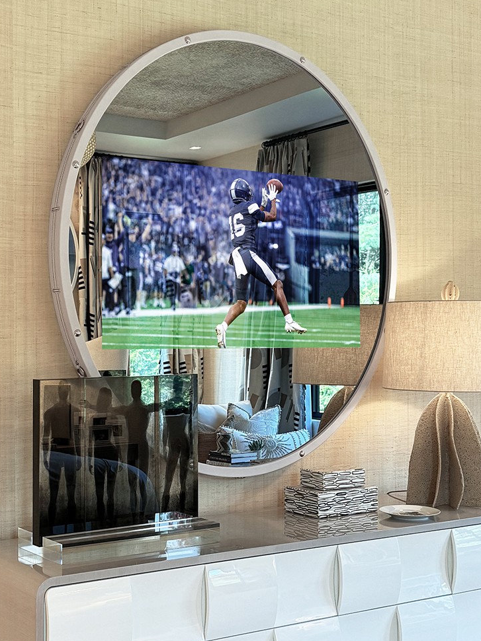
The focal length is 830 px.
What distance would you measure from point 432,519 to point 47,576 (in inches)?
34.1

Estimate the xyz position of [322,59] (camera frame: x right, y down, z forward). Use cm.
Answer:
(21, -65, 208)

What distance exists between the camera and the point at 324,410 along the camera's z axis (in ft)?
6.61

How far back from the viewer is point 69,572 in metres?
1.33

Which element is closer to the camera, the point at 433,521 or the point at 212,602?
the point at 212,602

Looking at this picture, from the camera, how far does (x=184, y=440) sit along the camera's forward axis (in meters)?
1.61

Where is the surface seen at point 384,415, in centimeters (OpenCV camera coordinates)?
(38, 25, 218)

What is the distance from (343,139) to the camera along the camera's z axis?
2065 mm

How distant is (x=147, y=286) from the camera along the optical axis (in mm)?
1747

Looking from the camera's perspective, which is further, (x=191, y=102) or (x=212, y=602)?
(x=191, y=102)

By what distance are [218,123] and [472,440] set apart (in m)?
0.95

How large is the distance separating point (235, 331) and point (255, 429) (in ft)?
0.75

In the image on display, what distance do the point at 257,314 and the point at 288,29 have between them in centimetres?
71

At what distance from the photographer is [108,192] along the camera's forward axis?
171cm

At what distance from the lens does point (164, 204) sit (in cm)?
178

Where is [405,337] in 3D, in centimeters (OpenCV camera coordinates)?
(40, 4, 199)

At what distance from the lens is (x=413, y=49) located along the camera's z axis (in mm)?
2244

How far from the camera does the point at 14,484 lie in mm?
1653

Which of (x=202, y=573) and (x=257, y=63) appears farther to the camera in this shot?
(x=257, y=63)

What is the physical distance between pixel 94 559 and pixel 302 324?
809 millimetres

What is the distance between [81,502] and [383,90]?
1.34 meters
